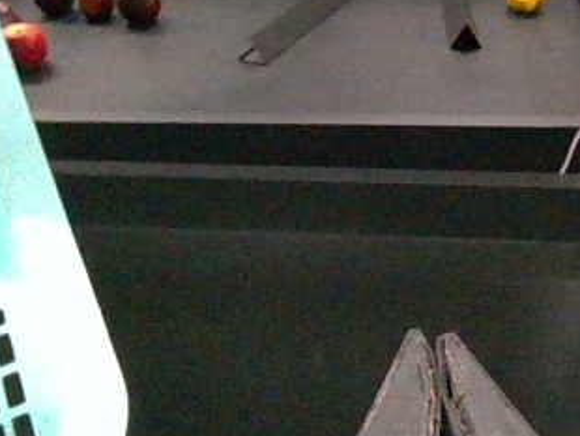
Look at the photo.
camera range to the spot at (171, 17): 1.35m
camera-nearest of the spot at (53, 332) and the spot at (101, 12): the spot at (53, 332)
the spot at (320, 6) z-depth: 1.32m
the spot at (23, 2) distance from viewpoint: 1.46m
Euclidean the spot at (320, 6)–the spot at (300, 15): 0.06m
